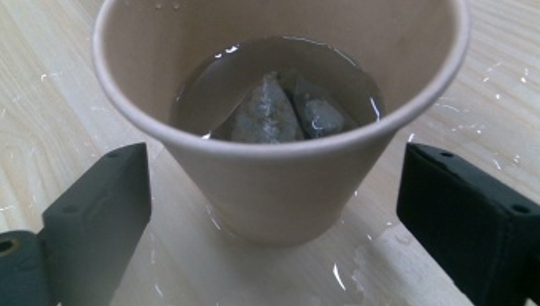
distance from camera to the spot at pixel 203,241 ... 13.0 centimetres
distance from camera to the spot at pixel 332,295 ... 11.9 centimetres
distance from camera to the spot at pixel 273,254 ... 12.6 centimetres
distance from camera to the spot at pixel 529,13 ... 18.6 centimetres
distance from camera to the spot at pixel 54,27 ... 20.2 centimetres
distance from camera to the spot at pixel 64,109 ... 16.6 centimetres
